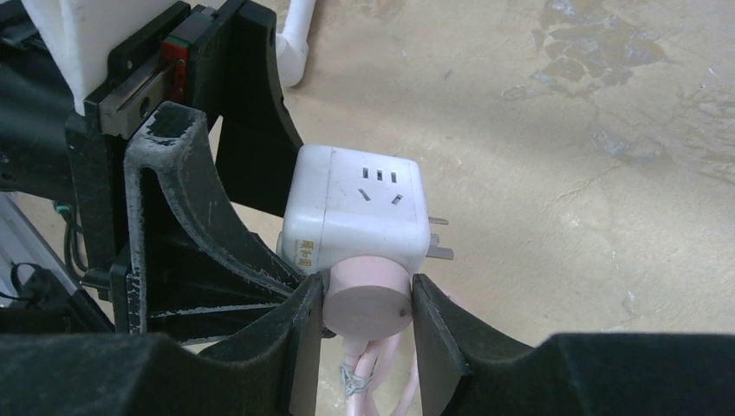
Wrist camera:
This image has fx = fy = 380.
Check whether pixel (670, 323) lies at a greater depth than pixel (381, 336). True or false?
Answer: true
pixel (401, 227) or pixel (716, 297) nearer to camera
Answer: pixel (401, 227)
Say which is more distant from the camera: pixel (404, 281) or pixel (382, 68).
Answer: pixel (382, 68)
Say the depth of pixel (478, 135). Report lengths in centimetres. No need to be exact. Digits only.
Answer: 30
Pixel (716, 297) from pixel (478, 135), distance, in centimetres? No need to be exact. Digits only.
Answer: 18
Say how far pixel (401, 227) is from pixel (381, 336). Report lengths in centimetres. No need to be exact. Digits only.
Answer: 4
